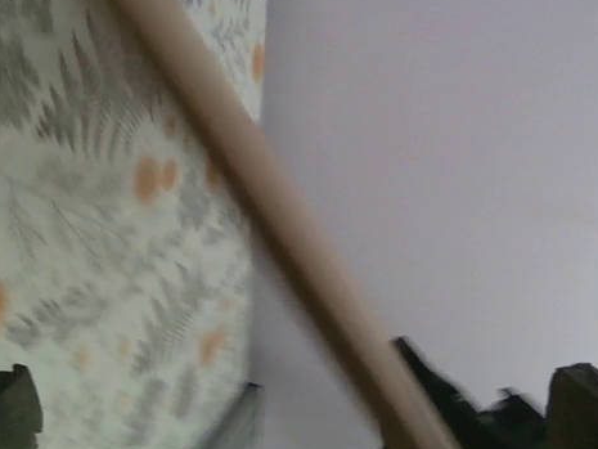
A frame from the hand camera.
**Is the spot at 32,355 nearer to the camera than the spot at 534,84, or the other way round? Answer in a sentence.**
Depth-wise, of the spot at 534,84 and the spot at 32,355, the nearer is the spot at 32,355.

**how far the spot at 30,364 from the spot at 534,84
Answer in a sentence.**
The straight-line distance between the spot at 30,364 and the spot at 534,84 is 61.8 centimetres.

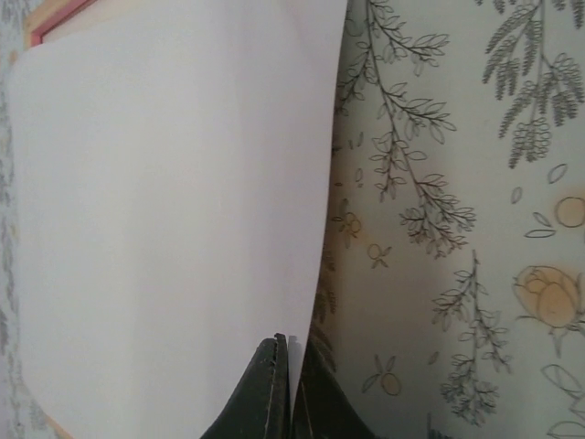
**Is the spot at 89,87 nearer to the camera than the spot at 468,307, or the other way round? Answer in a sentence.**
Depth-wise, of the spot at 468,307 and the spot at 89,87, the nearer is the spot at 468,307.

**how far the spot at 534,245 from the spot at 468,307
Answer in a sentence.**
The straight-line distance between the spot at 534,245 and the spot at 468,307 is 2.9 centimetres.

